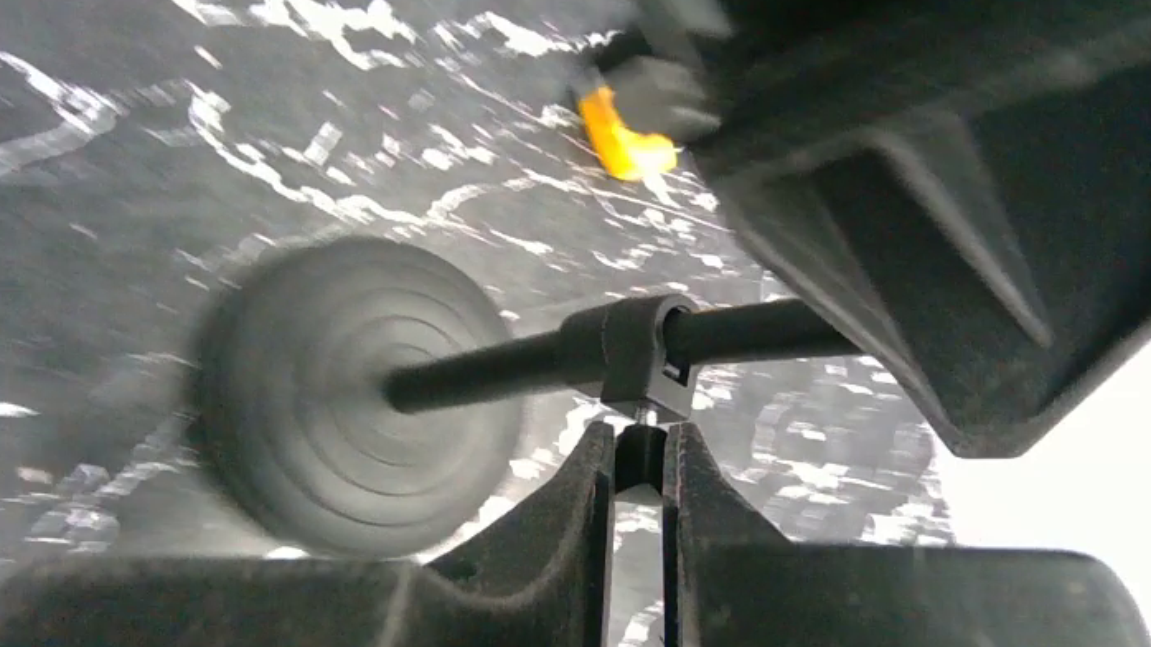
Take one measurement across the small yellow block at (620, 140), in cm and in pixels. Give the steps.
True size: about 5.0 cm
Endpoints: (579, 104), (657, 172)
Apparent size = sqrt((657 - 579)^2 + (172 - 104)^2) = 103 px
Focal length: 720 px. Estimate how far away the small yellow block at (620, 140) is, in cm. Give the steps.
Distance = focal length * true size / apparent size = 720 * 5.0 / 103 = 35.0 cm
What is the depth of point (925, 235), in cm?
9.4
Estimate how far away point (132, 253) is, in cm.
20.7
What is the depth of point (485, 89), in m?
0.311
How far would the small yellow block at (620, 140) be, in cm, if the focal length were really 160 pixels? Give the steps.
Distance = focal length * true size / apparent size = 160 * 5.0 / 103 = 7.8 cm
